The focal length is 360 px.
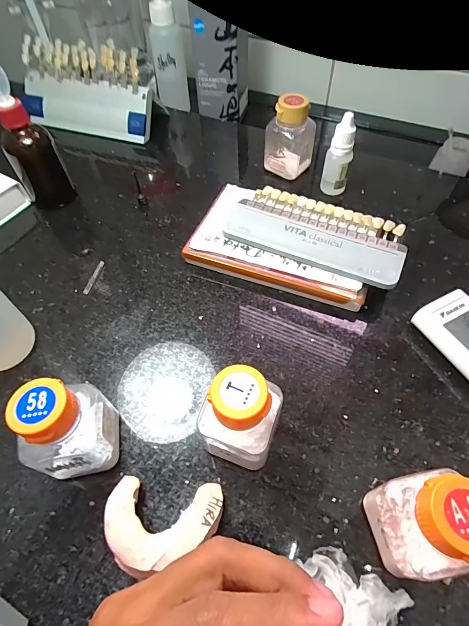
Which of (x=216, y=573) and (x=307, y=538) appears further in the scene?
(x=307, y=538)

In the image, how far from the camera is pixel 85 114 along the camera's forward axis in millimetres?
439

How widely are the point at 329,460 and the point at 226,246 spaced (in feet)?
0.59

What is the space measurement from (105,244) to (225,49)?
10.77 inches

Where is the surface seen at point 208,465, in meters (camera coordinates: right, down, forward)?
(-0.016, 0.096, 0.225)

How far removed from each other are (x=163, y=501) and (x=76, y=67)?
47.1cm

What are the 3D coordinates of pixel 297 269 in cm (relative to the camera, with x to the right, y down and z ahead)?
(5.0, -3.5, 28.6)

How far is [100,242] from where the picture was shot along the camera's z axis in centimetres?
33.3

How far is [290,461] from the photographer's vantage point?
22.4cm

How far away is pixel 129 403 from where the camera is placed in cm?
24.8

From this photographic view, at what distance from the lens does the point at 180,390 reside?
9.98 inches

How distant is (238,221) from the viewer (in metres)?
0.31

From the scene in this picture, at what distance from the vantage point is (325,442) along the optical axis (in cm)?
23.0

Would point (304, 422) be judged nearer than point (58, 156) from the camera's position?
Yes

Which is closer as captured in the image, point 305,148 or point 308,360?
point 308,360

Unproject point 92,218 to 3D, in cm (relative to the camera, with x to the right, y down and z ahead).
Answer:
(-14.2, -9.4, 35.6)

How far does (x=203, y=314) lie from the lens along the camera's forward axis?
0.29 metres

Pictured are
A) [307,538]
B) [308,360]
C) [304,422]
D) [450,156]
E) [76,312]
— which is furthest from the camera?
[450,156]

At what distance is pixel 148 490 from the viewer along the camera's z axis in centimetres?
21.7

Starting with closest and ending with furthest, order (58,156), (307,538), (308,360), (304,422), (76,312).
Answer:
(307,538) → (304,422) → (308,360) → (76,312) → (58,156)

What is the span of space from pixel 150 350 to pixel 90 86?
35.0cm

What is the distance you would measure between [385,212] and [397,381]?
18.2cm

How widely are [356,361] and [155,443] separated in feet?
0.50
